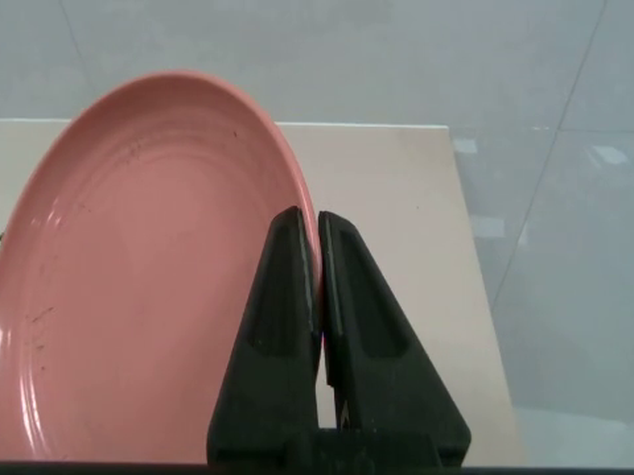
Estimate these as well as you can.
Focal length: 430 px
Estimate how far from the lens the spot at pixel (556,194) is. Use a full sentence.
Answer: The depth at the spot at pixel (556,194) is 697 mm.
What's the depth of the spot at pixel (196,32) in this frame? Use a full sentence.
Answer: The spot at pixel (196,32) appears at a camera distance of 619 mm.
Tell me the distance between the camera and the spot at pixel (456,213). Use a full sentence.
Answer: The distance from the camera to the spot at pixel (456,213) is 550 mm.
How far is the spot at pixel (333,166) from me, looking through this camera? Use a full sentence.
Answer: The camera sees the spot at pixel (333,166) at a depth of 612 mm.
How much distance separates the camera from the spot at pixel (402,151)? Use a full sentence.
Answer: The distance from the camera to the spot at pixel (402,151) is 632 mm.
